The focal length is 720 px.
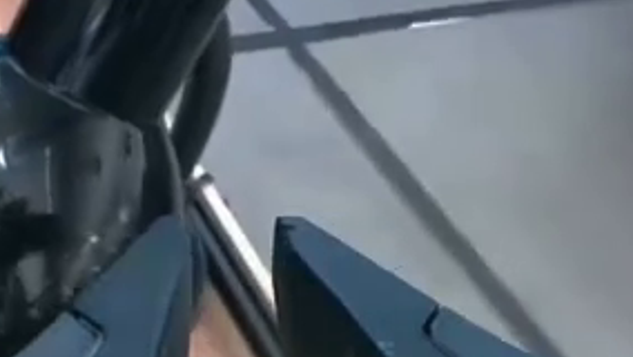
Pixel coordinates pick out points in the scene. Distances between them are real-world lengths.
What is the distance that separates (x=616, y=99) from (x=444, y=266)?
1220 mm

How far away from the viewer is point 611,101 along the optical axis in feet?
8.877

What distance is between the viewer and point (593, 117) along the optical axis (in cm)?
259.2

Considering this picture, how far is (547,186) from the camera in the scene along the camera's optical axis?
224.2 centimetres

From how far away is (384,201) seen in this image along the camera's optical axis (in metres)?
1.932

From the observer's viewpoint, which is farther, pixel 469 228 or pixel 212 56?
pixel 469 228

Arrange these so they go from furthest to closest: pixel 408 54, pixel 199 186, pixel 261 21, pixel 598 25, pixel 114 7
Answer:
pixel 598 25 → pixel 408 54 → pixel 261 21 → pixel 199 186 → pixel 114 7

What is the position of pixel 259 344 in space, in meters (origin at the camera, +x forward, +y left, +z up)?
(0.449, 0.036, -0.101)

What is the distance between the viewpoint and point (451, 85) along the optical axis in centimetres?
240.8

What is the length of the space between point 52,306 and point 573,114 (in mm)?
2541

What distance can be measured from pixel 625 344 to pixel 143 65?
6.349 feet

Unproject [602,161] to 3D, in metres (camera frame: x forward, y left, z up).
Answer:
(2.438, -0.863, 0.057)

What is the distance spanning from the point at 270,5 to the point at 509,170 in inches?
34.54

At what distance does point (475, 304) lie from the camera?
1824 mm

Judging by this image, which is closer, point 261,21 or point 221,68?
point 221,68

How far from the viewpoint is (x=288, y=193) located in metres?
1.822

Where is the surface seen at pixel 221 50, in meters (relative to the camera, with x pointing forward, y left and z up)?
(0.334, 0.045, 0.060)

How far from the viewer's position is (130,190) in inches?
8.28

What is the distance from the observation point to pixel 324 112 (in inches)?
82.01

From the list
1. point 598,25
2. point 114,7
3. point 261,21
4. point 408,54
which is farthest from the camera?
point 598,25

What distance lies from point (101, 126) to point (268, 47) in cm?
201.8

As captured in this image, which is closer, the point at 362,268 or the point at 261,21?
the point at 362,268

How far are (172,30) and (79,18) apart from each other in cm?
2.7
